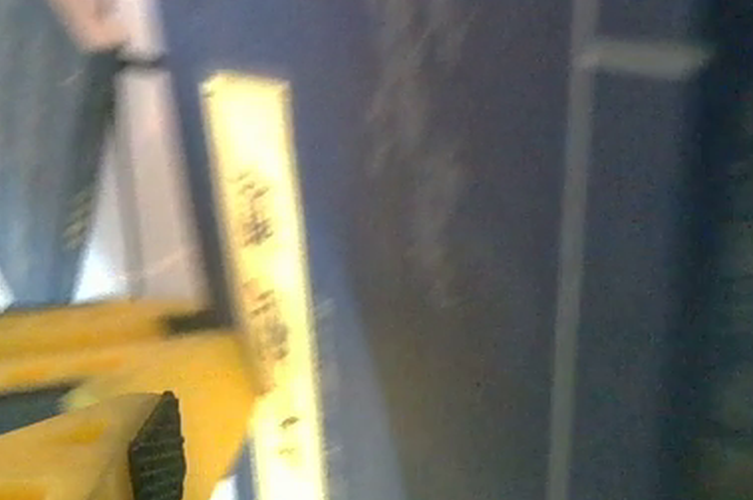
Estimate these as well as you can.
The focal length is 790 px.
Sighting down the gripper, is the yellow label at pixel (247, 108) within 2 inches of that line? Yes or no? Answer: Yes.
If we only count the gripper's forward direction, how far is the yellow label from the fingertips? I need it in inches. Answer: 2.1
